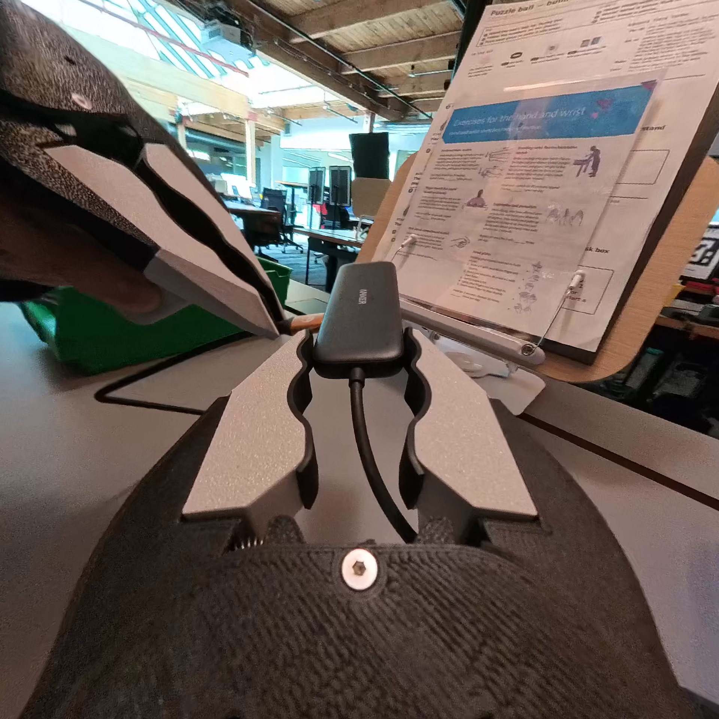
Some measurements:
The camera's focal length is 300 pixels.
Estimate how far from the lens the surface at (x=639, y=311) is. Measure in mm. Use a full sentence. The distance between the lens and the surface at (x=639, y=311) is 270 mm.
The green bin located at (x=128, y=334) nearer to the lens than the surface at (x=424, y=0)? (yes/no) Yes
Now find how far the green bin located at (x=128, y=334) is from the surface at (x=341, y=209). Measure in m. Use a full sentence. Between the surface at (x=341, y=209) and the green bin located at (x=128, y=334), the distance is 4.664 m.
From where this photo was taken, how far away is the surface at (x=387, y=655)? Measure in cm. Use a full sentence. The camera is separated from the surface at (x=387, y=655) by 4.1 cm.
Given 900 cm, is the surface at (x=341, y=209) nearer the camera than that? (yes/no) Yes
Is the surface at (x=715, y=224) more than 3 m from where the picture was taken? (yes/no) No
